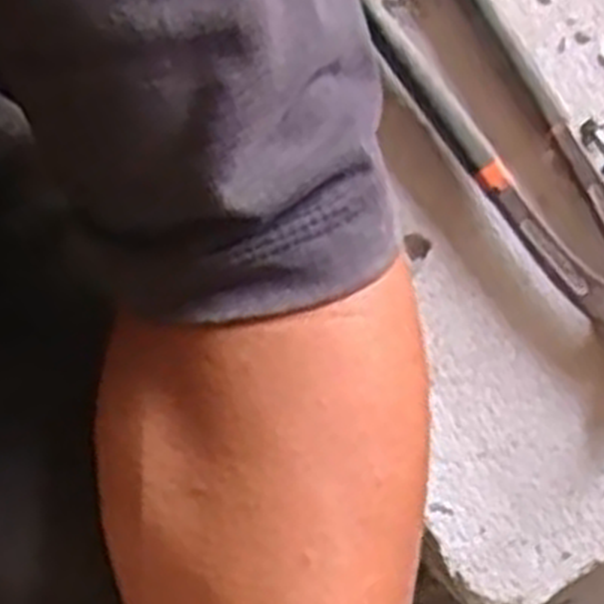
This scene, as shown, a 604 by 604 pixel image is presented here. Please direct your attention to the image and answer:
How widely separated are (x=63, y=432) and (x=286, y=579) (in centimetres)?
9.1

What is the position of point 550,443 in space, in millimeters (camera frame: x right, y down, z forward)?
(96, 54, 413)

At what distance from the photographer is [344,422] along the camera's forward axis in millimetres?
264

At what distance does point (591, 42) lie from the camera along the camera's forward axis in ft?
1.512

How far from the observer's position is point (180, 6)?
23.2 cm

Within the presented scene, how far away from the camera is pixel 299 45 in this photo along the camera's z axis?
0.253 meters

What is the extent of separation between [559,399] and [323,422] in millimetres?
182

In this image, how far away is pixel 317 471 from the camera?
26.1 cm

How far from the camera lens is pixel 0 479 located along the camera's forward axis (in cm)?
31.4

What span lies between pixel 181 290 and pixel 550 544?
0.656ft

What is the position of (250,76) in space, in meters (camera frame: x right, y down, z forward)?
(-0.010, -0.046, 0.242)

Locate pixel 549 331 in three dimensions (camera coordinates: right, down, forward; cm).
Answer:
(9.7, 1.1, 42.6)

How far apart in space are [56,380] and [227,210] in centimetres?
10.2

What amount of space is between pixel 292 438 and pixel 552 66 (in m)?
0.259

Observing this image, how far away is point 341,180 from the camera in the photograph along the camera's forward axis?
0.272 meters

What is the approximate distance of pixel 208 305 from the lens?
27.2 cm

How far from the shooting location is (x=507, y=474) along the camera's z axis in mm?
411

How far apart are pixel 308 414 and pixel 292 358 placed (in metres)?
0.014
